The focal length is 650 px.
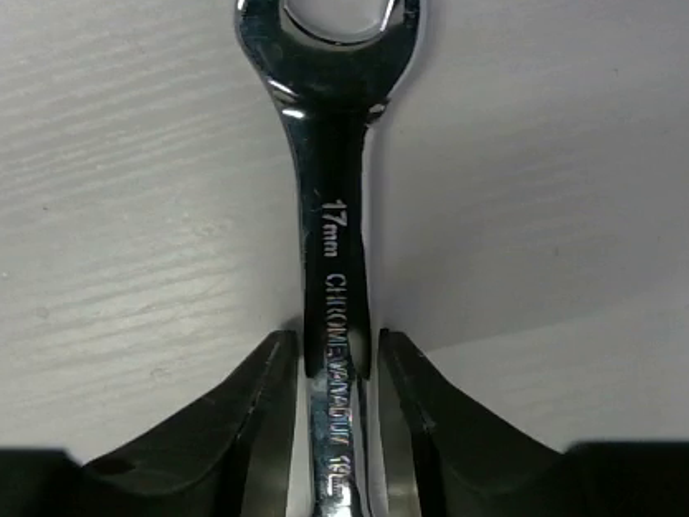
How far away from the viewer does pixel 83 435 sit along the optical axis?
0.162m

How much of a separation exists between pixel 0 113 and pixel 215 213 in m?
0.046

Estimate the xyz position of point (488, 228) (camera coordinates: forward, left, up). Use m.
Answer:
(0.135, -0.030, 0.006)

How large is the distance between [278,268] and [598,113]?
7.1 cm

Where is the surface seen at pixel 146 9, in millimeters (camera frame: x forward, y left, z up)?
(116, 36, 45)

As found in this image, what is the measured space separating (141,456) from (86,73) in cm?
7.8

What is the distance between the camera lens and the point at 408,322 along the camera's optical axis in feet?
0.476

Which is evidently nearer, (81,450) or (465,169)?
(465,169)

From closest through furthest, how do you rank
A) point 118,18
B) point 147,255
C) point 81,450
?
point 118,18
point 147,255
point 81,450

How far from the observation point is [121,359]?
0.497 ft

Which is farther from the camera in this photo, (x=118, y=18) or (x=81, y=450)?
(x=81, y=450)

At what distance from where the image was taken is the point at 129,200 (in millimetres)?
133

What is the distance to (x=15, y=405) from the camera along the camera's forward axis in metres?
0.158

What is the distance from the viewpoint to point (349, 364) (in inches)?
5.78

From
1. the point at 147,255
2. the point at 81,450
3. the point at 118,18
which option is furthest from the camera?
the point at 81,450

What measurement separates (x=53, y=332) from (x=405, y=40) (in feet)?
0.332

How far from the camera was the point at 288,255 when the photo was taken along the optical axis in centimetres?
13.9

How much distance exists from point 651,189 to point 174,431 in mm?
103

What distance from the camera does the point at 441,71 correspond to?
0.120m

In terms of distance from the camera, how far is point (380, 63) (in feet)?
0.387

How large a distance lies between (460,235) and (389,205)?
0.016 metres

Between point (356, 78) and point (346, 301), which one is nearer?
point (356, 78)

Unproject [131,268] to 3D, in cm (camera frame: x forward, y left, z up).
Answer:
(14.1, 4.6, -0.2)
